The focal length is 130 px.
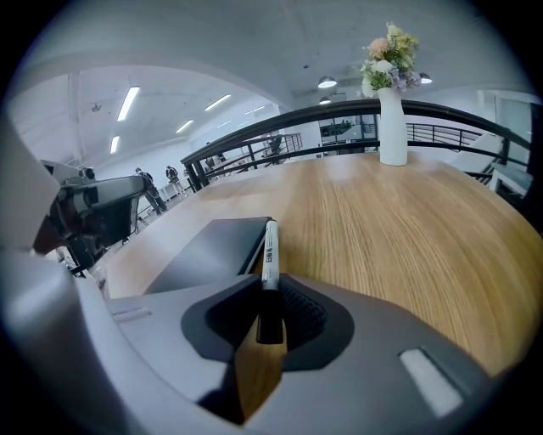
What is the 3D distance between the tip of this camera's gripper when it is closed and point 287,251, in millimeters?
63

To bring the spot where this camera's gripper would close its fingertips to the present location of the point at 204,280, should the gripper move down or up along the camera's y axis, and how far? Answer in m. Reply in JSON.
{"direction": "down", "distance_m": 0.029}

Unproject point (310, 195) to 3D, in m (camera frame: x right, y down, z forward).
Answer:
(0.086, -0.036, 0.276)

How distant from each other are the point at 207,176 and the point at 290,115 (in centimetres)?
87.5

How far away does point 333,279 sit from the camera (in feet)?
0.370

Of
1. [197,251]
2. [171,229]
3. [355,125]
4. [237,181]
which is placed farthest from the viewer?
[355,125]

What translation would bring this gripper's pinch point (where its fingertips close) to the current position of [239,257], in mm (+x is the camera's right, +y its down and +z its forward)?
(-34, 4, 48)

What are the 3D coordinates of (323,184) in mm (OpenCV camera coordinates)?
(130, -69, 307)

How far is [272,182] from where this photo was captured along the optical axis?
0.432m

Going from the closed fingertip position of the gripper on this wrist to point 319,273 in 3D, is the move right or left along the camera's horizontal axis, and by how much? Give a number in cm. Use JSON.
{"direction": "right", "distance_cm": 5.7}

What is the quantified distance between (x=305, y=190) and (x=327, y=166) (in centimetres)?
20.8

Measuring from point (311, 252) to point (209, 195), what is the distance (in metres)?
0.513

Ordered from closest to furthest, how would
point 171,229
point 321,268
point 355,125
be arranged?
point 321,268
point 171,229
point 355,125

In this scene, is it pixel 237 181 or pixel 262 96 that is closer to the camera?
pixel 237 181

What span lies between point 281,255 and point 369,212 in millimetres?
154

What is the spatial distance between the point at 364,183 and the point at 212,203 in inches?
17.87

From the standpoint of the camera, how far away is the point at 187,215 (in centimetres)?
39.6

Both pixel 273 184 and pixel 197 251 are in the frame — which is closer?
pixel 197 251

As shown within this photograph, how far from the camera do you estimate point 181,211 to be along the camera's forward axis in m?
0.449

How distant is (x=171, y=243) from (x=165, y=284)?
0.159 metres

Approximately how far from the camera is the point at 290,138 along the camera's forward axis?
15.495ft

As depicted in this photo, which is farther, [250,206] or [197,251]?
[250,206]

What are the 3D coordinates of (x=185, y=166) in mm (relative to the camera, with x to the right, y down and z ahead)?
(-853, -443, 1083)

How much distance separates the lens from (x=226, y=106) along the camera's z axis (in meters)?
4.032

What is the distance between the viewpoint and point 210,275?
137mm

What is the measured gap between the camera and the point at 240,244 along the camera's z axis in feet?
0.576

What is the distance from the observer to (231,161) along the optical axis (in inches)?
65.57
